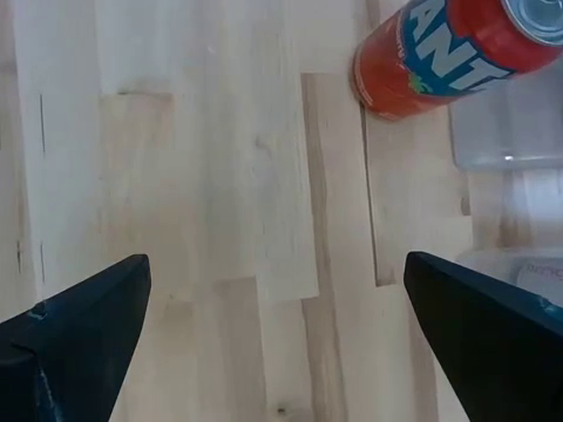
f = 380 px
I'd like the distance from the camera to the surface at 272,236. Give it in cm. Just the number. 25.8
I'd like the distance from the camera to the surface at 245,163. Give it in cm. Just the number. 25.2
I'd like the distance from the camera to the surface at 271,354. Give it in cm. Just the number. 25.7
